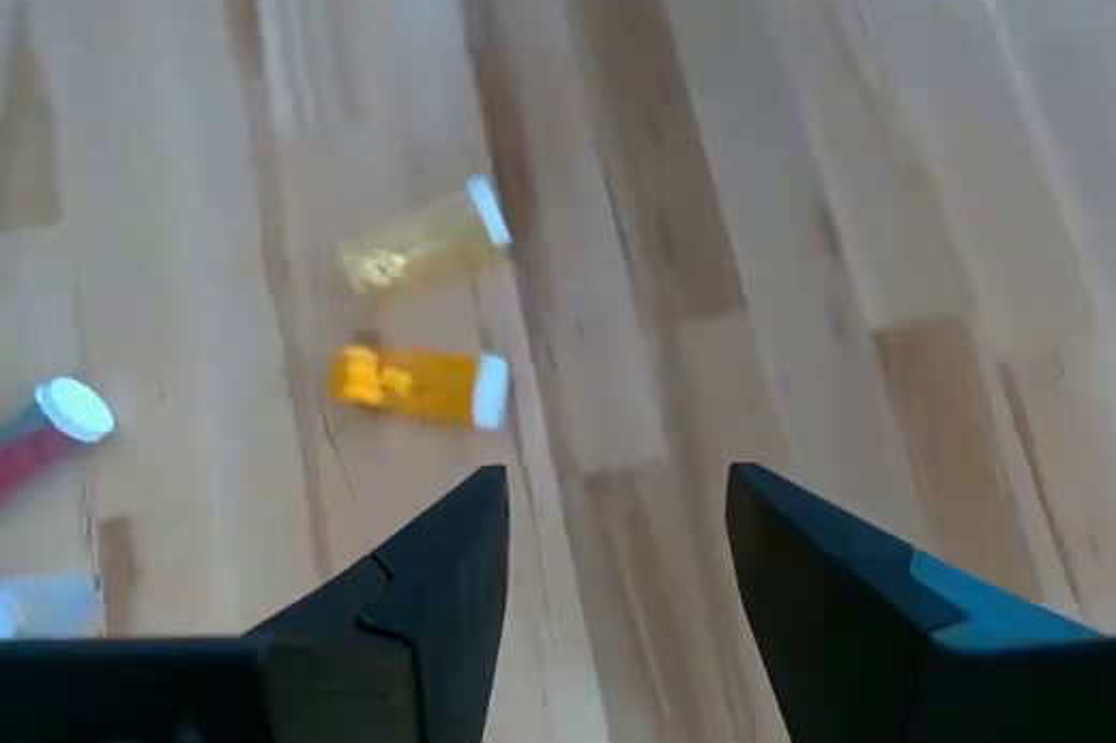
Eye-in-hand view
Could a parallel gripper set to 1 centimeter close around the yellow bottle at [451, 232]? no
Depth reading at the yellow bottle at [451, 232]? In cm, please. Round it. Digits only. 28
